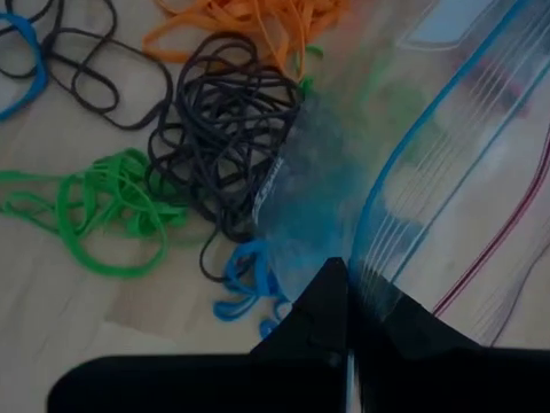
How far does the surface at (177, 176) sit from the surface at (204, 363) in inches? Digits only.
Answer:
7.6
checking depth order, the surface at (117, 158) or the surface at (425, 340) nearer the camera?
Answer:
surface at (425, 340)
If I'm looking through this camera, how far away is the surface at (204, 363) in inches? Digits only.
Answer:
1.4
